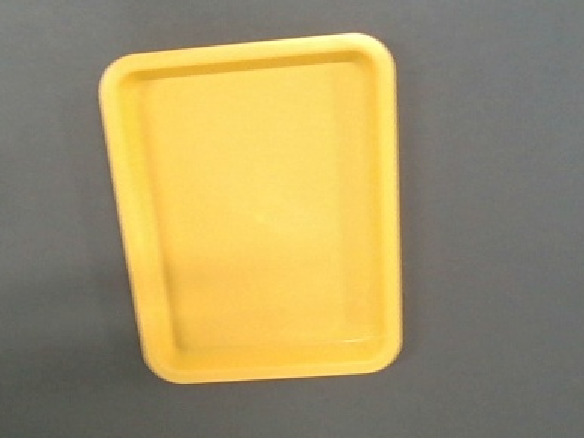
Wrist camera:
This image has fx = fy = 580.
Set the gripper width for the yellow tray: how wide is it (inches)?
I'd say 10.5 inches.
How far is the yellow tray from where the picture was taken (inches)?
It's 22.3 inches away.
